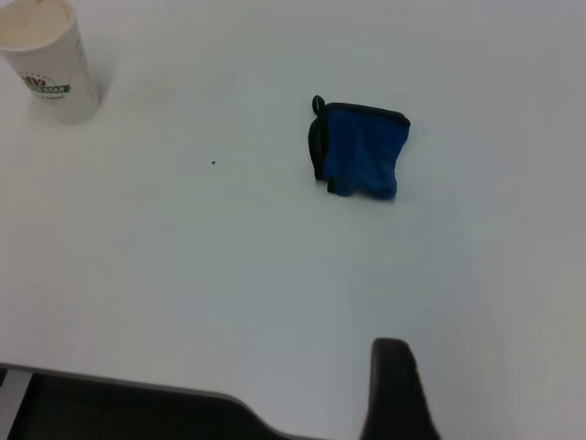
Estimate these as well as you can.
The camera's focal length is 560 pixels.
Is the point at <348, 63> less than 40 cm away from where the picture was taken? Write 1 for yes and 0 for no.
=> 0
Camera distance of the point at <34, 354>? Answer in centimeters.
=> Approximately 50.5 cm
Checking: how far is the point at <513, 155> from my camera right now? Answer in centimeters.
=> Approximately 59.4 cm
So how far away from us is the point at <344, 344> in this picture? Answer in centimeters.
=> Approximately 49.6 cm
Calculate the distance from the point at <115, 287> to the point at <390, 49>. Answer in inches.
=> Approximately 16.9 in
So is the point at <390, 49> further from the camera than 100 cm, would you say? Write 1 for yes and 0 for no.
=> 0
